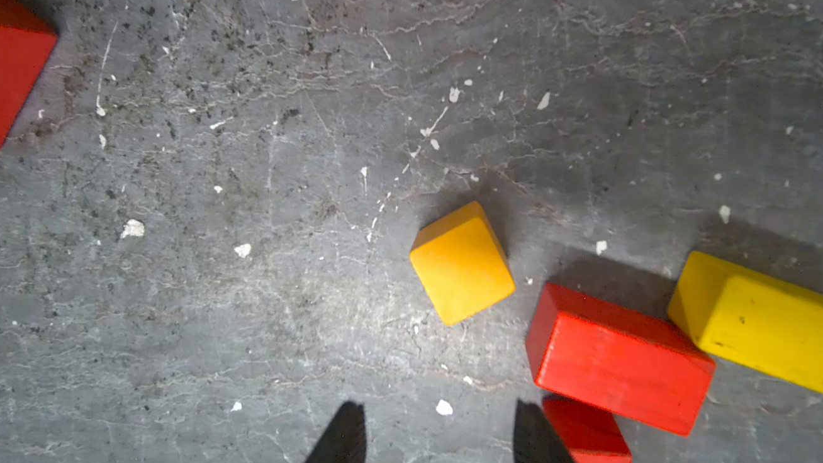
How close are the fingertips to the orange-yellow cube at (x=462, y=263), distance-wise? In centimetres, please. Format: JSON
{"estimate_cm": 6.1}
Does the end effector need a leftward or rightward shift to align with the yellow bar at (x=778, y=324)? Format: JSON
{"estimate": "right"}
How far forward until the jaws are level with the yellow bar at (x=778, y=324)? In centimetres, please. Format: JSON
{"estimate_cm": 5.1}
